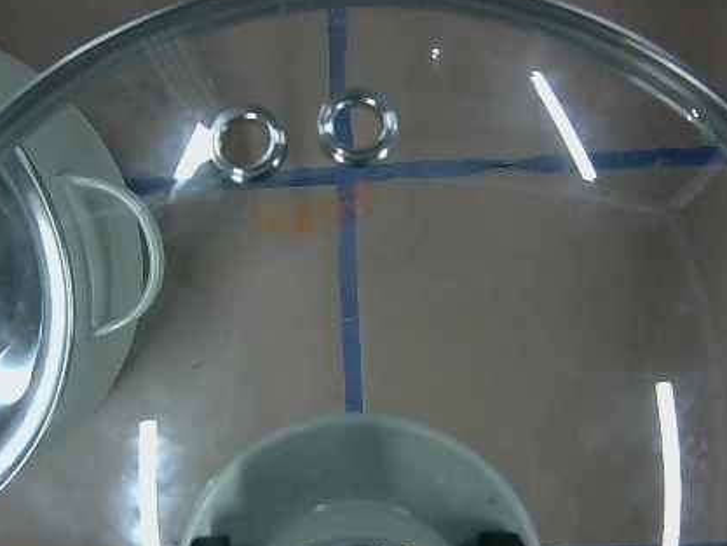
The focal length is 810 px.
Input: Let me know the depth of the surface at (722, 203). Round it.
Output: It's roughly 48 cm from the lens.
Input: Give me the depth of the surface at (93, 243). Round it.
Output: That's 35 cm.
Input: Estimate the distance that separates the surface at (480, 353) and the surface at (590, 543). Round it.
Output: roughly 14 cm
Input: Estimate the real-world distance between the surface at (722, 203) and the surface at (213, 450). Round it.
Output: About 33 cm apart.
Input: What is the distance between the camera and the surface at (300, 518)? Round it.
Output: Estimated at 15 cm.
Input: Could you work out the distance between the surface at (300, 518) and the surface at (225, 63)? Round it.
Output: Roughly 35 cm in a straight line.
